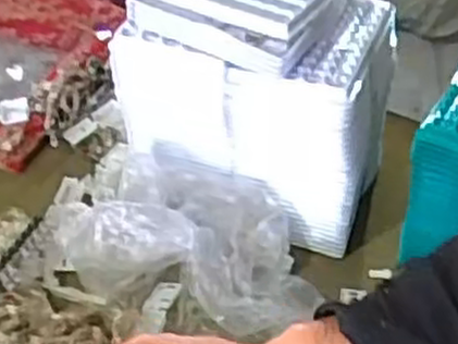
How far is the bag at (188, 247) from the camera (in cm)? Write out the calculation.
Endpoints: (55, 222), (322, 299)
Physical size ≈ 20.4 cm
Apparent size = √((322 - 55)² + (299 - 222)²) = 278 px
Focal length ≈ 860 px
Distance from the camera = focal length × physical size / apparent size = 860 × 20.4 / 278 = 63.1 cm
